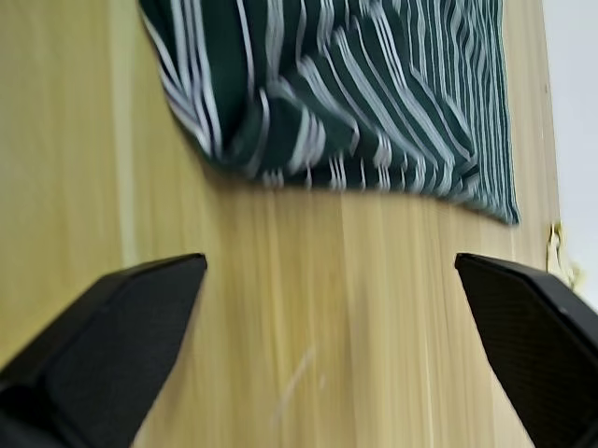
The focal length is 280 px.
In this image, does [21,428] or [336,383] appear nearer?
[21,428]

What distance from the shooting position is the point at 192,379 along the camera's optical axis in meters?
0.108

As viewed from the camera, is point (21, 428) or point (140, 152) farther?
point (140, 152)

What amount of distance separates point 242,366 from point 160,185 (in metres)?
0.081

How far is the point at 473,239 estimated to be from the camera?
28.0 cm

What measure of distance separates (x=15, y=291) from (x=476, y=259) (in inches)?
5.33

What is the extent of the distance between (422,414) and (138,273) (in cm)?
23.3

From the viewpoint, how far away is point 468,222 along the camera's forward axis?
280mm

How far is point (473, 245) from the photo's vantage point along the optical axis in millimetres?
275

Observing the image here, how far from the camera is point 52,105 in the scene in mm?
86

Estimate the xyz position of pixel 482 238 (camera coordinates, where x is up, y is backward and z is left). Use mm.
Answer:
(0, -283, -178)

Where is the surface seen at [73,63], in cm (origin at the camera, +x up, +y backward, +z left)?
(5.6, -8.9, 7.3)

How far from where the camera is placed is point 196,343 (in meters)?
0.110

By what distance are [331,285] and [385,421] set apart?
105 mm

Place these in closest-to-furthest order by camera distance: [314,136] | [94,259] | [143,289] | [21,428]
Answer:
1. [21,428]
2. [143,289]
3. [94,259]
4. [314,136]

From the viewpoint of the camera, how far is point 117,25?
0.314 feet

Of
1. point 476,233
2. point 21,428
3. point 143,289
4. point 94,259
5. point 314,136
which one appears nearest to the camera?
point 21,428

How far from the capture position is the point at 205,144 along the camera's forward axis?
0.359 ft

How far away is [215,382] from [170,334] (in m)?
0.048

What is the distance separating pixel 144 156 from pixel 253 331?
0.270ft

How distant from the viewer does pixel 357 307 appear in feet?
0.567

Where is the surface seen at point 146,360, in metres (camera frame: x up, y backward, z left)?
(-0.029, -0.068, 0.037)

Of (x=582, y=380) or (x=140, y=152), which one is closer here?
(x=582, y=380)
